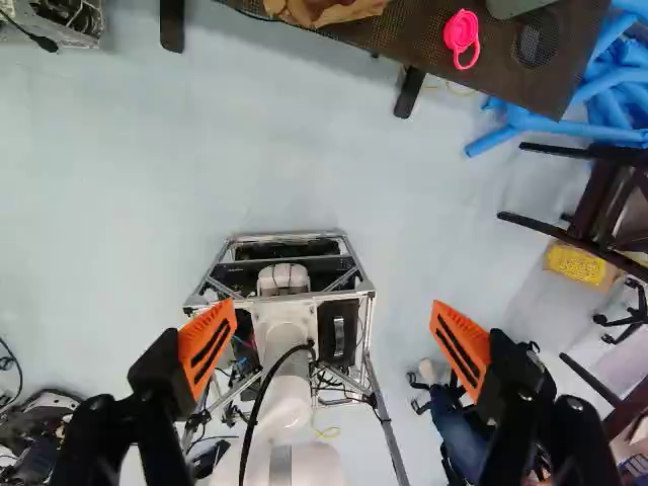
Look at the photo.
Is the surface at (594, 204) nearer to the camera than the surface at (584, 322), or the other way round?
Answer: the surface at (594, 204)
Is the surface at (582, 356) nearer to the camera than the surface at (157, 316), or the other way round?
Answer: the surface at (157, 316)
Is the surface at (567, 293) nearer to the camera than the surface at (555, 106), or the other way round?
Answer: the surface at (555, 106)
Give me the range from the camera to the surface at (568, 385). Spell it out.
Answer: two hundred thirty-three centimetres
